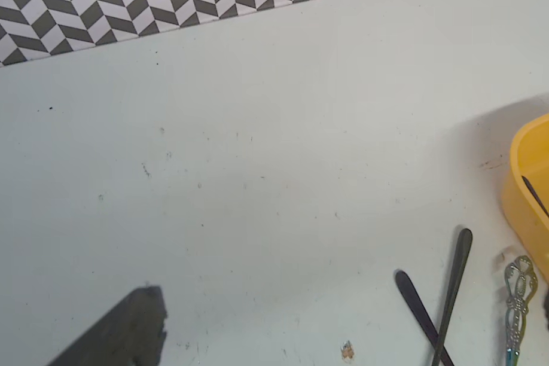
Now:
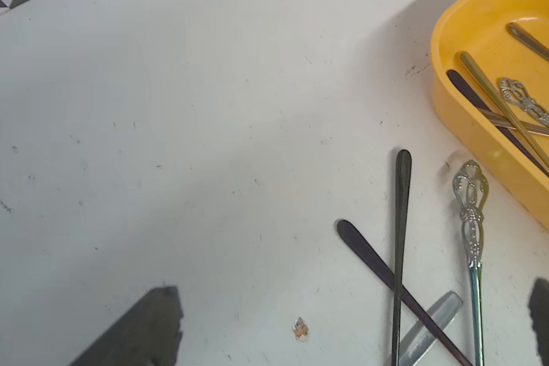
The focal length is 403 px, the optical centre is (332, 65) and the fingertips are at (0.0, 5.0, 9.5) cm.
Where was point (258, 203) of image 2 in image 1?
[333, 232]
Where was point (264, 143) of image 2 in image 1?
[347, 185]
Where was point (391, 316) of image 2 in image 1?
out of view
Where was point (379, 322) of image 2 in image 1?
out of view
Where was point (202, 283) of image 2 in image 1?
[274, 282]
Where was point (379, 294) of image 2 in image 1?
[422, 348]
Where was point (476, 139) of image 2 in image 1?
[535, 238]
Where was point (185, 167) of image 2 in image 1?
[281, 184]
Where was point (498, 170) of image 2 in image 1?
out of view
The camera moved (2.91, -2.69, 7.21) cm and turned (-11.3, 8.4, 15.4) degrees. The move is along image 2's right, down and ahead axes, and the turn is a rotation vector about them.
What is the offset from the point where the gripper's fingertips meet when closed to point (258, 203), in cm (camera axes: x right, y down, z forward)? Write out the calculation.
Same point in image 1: (333, 232)
Lens distortion: small
Without the rotation = (333, 232) rotated by (11.3, -8.4, -15.4) degrees = (308, 148)
Shift in y = 148 − 203 = -55 px
Pixels from centre = 148 − 65 = 83 px
Depth = (focal length × move down − pixels from centre × move ahead) ÷ shift = (403 × (-2.69) − 83 × 7.21) ÷ (-55) = (-1084.07 − 598.43) ÷ (-55) = -1682.5 ÷ (-55) = 30.6 cm
Right of the camera ≈ -5.6 cm
Down from the camera ≈ 9.8 cm
Offset = (right, down, depth) − fingertips = (-5.6, 9.8, 30.6) − (0.0, 5.0, 9.5) = (-5.6, 4.8, 21.1) cm
Between the fingers? no
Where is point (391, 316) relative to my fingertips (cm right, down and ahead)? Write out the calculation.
Same point in image 1: out of view, so can't triangulate
Estimated depth ≈ 25.9 cm
Right of the camera ≈ 3.7 cm
Down from the camera ≈ 15.1 cm
Offset = (right, down, depth) − fingertips = (3.7, 15.1, 25.9) − (0.0, 5.0, 9.5) = (3.7, 10.1, 16.4) cm
Between the fingers? no
